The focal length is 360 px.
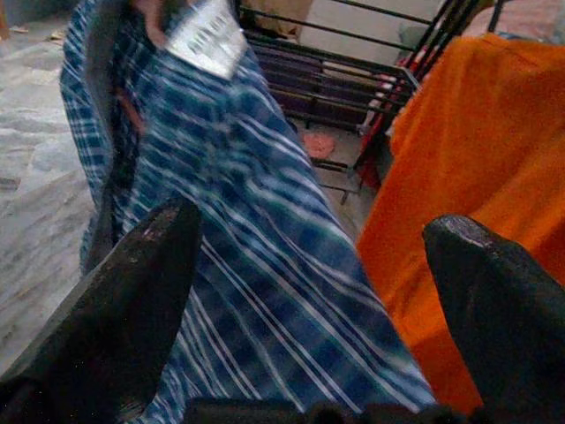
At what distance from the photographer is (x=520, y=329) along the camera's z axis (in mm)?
67

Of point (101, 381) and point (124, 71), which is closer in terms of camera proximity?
point (101, 381)

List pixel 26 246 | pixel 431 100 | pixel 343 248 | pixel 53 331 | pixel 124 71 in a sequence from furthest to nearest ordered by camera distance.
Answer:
pixel 26 246, pixel 431 100, pixel 124 71, pixel 343 248, pixel 53 331

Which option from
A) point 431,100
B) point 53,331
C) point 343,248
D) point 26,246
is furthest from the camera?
point 26,246

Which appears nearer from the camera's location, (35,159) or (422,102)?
(422,102)

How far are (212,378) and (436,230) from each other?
0.115 meters

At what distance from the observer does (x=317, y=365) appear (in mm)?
128

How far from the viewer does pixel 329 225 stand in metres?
0.126

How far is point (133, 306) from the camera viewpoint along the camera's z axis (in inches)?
2.52

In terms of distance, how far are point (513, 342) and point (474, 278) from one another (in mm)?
16

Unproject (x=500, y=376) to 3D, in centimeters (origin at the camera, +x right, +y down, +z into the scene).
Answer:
(4.5, 3.5, 7.3)

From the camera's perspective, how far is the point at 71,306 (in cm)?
6.0

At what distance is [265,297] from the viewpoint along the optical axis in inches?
5.56

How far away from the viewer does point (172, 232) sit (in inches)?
3.18

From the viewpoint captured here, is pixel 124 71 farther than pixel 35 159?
No

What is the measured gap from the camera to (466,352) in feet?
0.279

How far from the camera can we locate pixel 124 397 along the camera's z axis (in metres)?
0.066

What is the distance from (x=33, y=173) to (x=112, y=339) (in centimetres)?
122.5

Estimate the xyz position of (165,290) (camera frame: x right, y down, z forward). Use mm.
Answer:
(-25, 18, 77)

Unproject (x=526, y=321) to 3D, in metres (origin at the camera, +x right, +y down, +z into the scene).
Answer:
(0.045, 0.021, 0.065)

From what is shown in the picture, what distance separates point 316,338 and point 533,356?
75 mm

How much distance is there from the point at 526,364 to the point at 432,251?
0.124 feet
